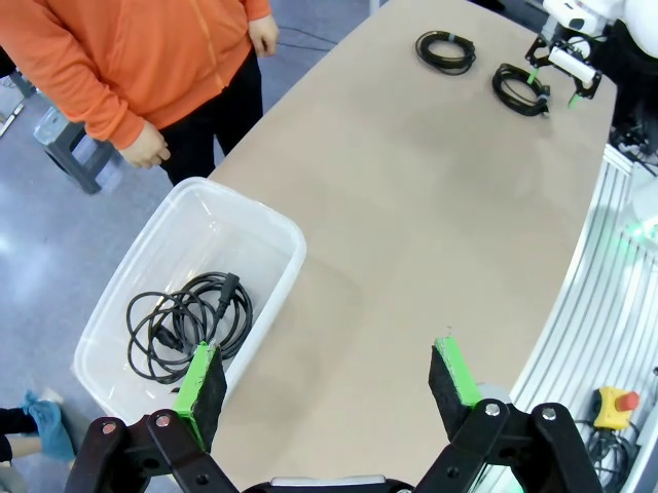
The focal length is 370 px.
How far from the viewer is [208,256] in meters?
0.56

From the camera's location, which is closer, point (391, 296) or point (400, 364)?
point (400, 364)

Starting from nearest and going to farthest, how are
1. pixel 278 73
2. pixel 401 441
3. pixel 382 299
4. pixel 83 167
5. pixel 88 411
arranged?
pixel 401 441 → pixel 382 299 → pixel 88 411 → pixel 83 167 → pixel 278 73

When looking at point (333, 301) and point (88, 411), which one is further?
point (88, 411)

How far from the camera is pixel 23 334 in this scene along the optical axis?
1.48m

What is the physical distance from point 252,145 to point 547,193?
1.748ft

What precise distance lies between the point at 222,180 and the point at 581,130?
717 mm

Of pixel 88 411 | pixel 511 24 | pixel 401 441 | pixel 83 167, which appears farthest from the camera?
pixel 83 167

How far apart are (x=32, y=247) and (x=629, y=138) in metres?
3.55

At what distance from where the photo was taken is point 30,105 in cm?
206.2

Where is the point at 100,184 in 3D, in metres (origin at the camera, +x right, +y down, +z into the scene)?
(-1.229, -0.371, 1.728)

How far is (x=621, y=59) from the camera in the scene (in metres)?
1.22

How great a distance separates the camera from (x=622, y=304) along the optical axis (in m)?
0.64

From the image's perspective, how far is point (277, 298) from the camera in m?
0.43

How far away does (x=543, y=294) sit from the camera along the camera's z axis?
0.52 m

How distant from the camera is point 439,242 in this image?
0.56 m

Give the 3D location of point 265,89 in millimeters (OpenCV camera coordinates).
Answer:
(-332, -866, 1831)

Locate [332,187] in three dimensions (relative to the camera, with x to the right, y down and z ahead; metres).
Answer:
(0.007, -0.107, 0.599)

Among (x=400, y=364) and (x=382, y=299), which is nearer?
(x=400, y=364)

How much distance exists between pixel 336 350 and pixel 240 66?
0.68 m

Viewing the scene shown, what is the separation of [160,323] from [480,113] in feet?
2.17

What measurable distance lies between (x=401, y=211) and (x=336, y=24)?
1.94m

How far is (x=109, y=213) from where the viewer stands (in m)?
1.66
